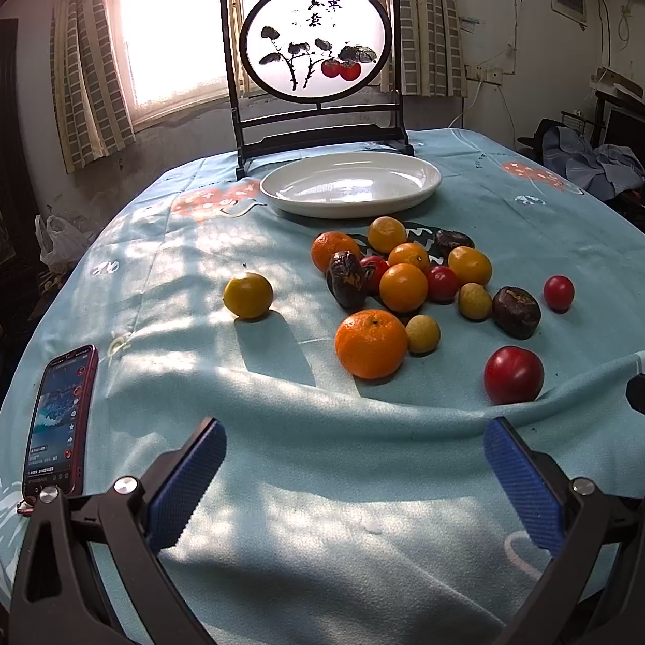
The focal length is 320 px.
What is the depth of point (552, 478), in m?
0.07
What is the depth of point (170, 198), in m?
0.46
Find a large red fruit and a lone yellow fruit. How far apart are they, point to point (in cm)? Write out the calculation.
Large red fruit: pixel (513, 375), depth ~ 16.7 cm
Lone yellow fruit: pixel (248, 296), depth ~ 24.0 cm
Offset in the image plane ~ 18.3 cm
Depth offset = 24.0 - 16.7 = 7.3 cm
Total distance = sqrt(offset in the image plane**2 + depth offset**2) = sqrt(18.3**2 + 7.3**2) = 19.7 cm
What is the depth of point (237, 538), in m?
0.12
